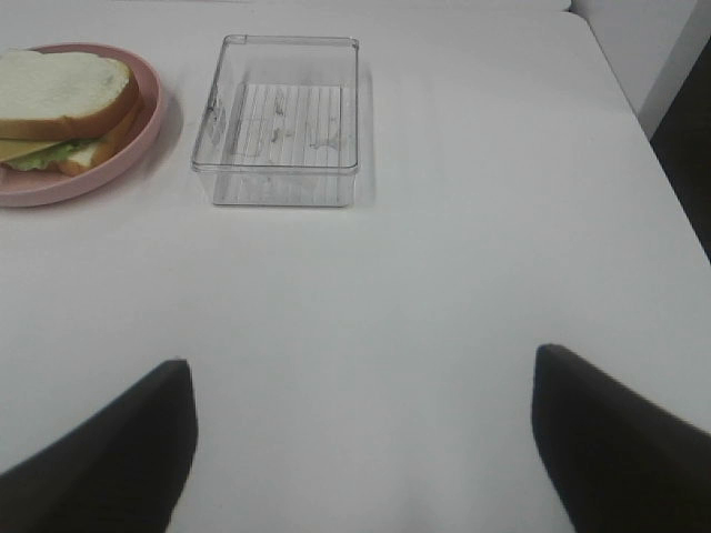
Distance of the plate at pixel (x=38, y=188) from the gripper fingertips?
16.0 inches
